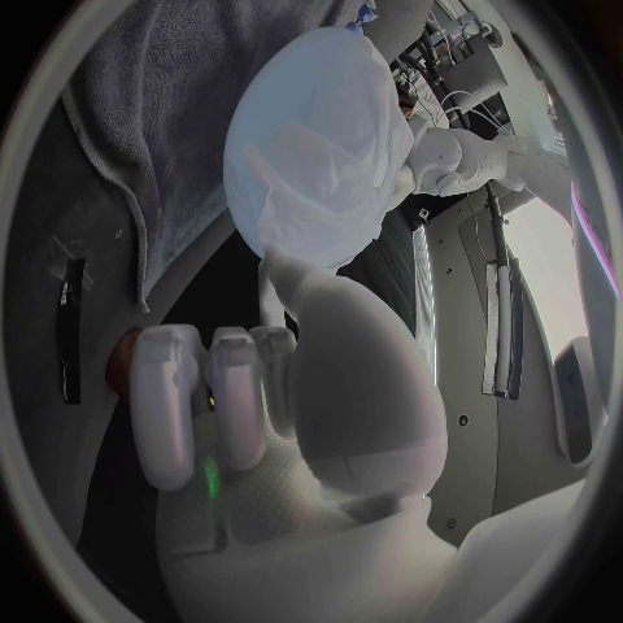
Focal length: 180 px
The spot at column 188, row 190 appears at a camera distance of 13 cm.
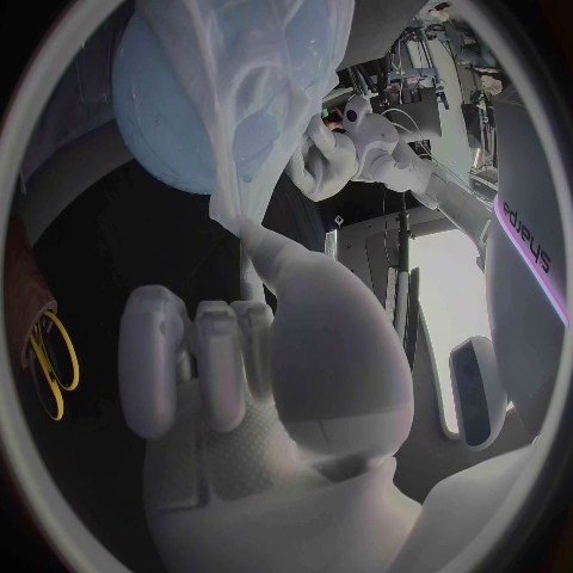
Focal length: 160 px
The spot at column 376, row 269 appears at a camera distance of 162 cm.
